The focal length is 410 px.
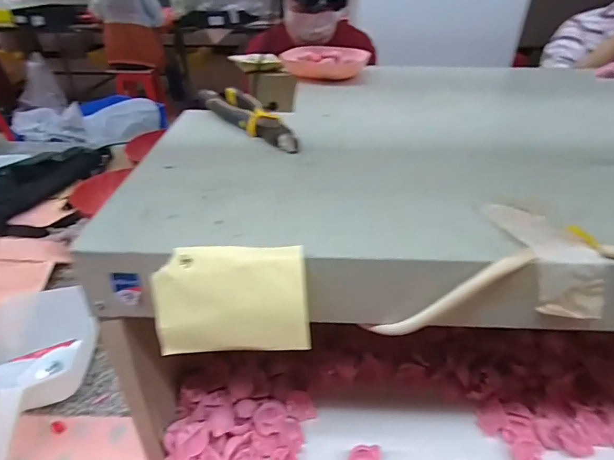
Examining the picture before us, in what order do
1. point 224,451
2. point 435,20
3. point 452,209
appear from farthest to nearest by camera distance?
point 435,20 → point 224,451 → point 452,209

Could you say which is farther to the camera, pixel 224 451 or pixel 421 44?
pixel 421 44

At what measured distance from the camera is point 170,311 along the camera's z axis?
268mm

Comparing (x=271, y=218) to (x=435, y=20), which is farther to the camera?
(x=435, y=20)

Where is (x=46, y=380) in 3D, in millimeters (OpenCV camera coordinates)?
(-294, 170, 450)

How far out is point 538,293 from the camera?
0.274 m

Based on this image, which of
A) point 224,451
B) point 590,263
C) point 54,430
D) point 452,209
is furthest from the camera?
point 54,430

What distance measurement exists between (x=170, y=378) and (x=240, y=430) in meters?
0.088

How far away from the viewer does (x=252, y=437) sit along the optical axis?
0.406 metres

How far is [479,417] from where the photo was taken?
1.482 ft

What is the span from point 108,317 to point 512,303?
28.7 cm

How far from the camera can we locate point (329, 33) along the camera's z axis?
3.720 feet

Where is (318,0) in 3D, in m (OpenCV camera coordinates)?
(0.024, -0.497, 0.881)

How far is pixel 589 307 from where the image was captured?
0.912 feet

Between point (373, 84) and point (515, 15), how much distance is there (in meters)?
1.294

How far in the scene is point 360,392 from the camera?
47.4cm

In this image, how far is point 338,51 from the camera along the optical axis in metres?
0.694

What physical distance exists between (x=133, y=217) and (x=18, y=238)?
0.593 metres

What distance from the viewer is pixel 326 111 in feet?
1.708

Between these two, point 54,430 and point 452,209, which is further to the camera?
point 54,430

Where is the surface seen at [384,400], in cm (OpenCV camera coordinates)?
(8.9, 19.8, 47.6)

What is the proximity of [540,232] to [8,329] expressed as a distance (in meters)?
0.607

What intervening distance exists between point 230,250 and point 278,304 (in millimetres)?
47
